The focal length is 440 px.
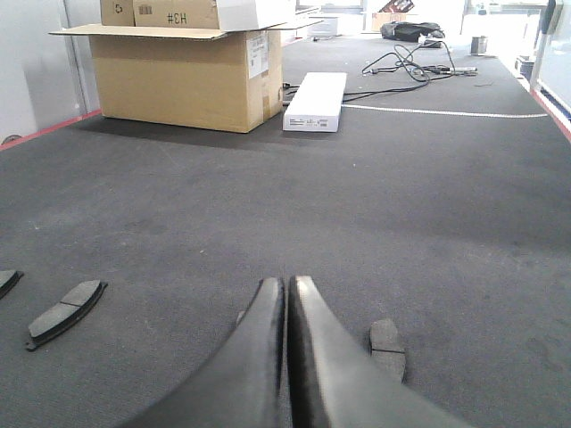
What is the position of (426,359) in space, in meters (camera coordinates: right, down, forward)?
(0.140, 0.160, 0.444)

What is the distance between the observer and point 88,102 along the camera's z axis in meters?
1.361

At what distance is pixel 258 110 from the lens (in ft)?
3.789

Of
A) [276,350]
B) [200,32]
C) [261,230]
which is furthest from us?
[200,32]

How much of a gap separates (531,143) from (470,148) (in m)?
0.152

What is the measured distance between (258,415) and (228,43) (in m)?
1.053

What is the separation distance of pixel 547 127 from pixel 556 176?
1.141 feet

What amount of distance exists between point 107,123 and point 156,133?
0.193m

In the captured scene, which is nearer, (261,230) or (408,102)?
(261,230)

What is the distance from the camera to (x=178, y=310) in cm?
51.6

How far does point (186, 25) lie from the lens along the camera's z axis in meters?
1.082

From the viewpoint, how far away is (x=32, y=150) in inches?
40.67

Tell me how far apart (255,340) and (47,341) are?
1.546 ft

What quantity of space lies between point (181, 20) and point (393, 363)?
954 mm

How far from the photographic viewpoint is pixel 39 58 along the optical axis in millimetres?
1179

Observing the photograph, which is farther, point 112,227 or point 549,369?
point 112,227

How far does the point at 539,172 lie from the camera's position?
2.873 ft

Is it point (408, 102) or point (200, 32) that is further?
point (408, 102)

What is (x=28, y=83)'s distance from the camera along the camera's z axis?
3.784 feet

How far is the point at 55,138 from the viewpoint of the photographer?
3.659 feet

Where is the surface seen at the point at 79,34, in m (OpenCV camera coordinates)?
(-0.478, -0.384, 1.032)

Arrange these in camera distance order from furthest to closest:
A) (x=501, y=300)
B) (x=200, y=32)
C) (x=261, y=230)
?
(x=200, y=32), (x=261, y=230), (x=501, y=300)

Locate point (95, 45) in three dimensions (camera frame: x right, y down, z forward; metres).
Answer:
(-0.496, -0.402, 1.161)
